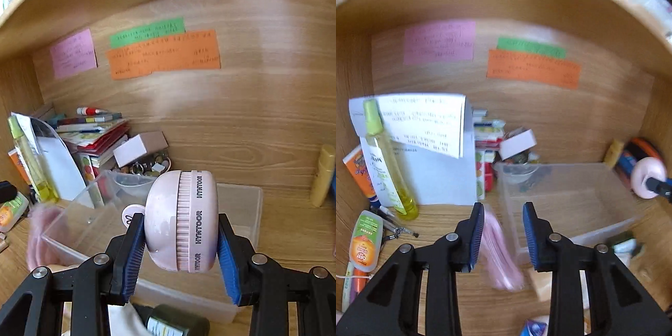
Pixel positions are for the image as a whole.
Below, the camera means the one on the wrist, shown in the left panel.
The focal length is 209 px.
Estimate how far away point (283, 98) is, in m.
0.276
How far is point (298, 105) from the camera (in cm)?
27.1
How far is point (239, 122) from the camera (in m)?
0.326
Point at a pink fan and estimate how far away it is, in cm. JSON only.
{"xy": [178, 200], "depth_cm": 10.3}
